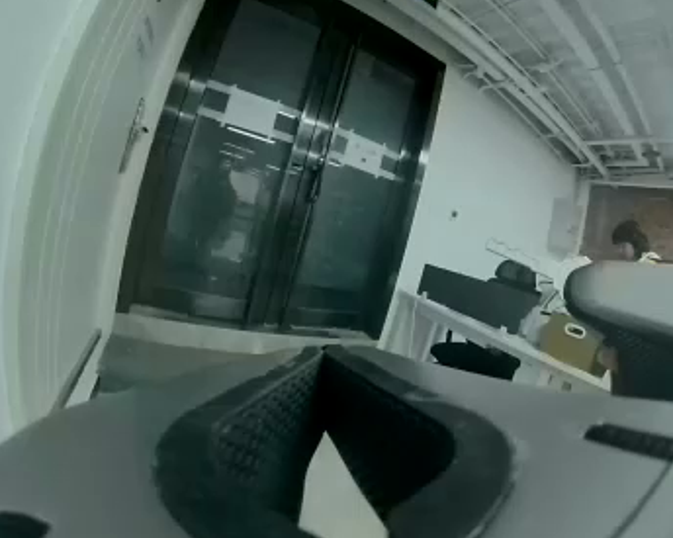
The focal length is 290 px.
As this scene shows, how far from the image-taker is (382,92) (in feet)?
6.45

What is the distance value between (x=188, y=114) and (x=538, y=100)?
2.83 m

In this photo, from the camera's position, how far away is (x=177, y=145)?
147.4 centimetres

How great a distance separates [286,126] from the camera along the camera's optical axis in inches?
68.02

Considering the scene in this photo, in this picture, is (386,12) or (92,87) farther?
(386,12)

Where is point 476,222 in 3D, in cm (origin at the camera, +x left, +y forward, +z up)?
(-129.2, 256.9, 39.6)

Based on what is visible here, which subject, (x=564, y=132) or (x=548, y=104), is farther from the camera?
(x=564, y=132)

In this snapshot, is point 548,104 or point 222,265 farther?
point 548,104

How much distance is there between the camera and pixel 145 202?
4.600 ft

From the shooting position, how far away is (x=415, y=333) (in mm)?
2387

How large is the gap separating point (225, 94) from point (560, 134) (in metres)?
3.35

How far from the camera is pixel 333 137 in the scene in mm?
1875

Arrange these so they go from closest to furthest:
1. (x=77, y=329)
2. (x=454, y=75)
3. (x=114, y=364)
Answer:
(x=77, y=329) → (x=114, y=364) → (x=454, y=75)

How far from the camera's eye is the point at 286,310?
206.7 cm

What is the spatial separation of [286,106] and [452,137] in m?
1.42

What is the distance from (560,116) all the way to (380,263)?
2.30m

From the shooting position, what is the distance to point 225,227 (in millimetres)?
1749

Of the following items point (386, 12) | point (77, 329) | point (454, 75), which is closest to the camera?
point (77, 329)

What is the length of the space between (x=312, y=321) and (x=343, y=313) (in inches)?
10.17

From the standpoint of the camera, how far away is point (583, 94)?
1.96 m

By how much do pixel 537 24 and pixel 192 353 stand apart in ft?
10.56

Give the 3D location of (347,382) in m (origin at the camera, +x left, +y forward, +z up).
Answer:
(-0.004, 0.100, -0.038)

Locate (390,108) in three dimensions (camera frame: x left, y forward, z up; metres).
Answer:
(-0.433, 2.030, 1.221)
